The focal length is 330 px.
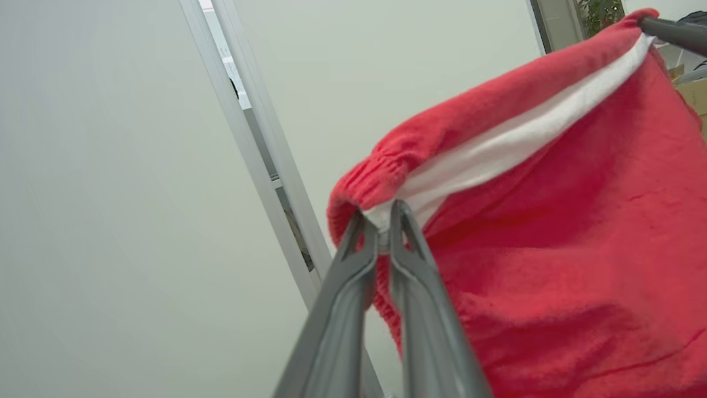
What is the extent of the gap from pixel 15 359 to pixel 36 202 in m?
0.203

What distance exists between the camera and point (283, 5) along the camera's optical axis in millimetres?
629

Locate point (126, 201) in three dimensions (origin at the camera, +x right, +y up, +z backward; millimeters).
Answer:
(-325, -3, -484)

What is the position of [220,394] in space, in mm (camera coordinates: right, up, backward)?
(-227, -337, -577)

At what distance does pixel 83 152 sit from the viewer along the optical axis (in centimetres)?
45.4

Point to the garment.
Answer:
(582, 264)

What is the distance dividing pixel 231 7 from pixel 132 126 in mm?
274

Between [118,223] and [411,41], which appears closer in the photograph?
[118,223]

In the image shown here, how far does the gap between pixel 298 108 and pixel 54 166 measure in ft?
1.238

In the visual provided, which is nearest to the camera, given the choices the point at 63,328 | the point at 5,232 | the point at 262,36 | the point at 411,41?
the point at 5,232

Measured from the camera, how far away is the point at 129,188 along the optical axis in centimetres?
48.4

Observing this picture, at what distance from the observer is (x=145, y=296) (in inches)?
20.64

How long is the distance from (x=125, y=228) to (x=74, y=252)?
66 millimetres

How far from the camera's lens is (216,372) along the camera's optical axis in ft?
1.893

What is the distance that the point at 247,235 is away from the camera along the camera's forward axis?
0.605 metres

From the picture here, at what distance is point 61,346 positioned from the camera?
0.451 m

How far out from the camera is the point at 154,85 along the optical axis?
54.9cm

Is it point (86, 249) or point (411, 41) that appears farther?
point (411, 41)
